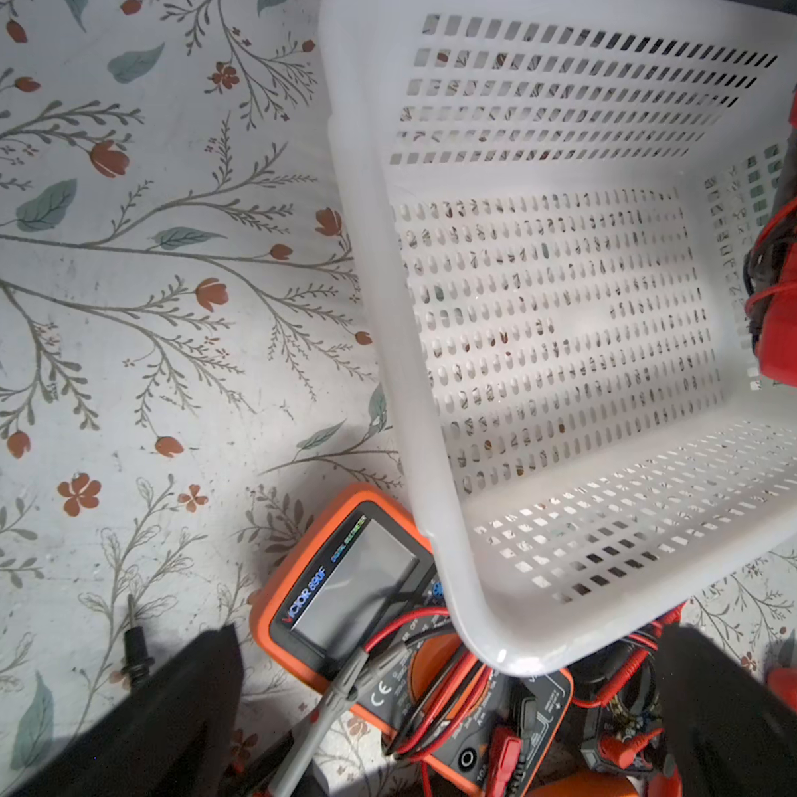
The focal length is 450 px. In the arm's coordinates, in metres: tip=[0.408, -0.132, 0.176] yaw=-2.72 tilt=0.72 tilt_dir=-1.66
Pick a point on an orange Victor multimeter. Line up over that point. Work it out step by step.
Orange Victor multimeter: at (356, 574)
Where the gripper would land: (341, 555)
Error right in the image ≈ 0.007 m
Error up in the image ≈ -0.008 m
Image right, in the arm's axes = (cos(yaw), sin(yaw)) = (cos(-2.72), sin(-2.72)) = (-0.912, -0.409)
Image up, in the arm's axes = (-sin(yaw), cos(yaw)) = (0.409, -0.912)
Move = error right × image right + error up × image up = 0.007 × (-0.912, -0.409) + (-0.008) × (0.409, -0.912) = (-0.010, 0.004) m
Target = tip + move = (0.408, -0.132) + (-0.010, 0.004) = (0.398, -0.128) m
Distance to move = √((-0.010)² + 0.004²) = 0.011 m
Lined up already (within 0.02 m)? 0.011 < 0.02, so yes
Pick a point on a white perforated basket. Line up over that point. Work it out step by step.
White perforated basket: at (560, 142)
Where the gripper would land: (341, 555)
Error right in the image ≈ 0.129 m
Error up in the image ≈ 0.225 m
Image right, in the arm's axes = (cos(yaw), sin(yaw)) = (cos(-2.72), sin(-2.72)) = (-0.912, -0.409)
Image up, in the arm's axes = (-sin(yaw), cos(yaw)) = (0.409, -0.912)
Move = error right × image right + error up × image up = 0.129 × (-0.912, -0.409) + 0.225 × (0.409, -0.912) = (-0.026, -0.258) m
Target = tip + move = (0.408, -0.132) + (-0.026, -0.258) = (0.382, -0.390) m
Distance to move = √((-0.026)² + (-0.258)²) = 0.259 m
Lined up already (within 0.02 m)? 0.259 ≥ 0.02, so no
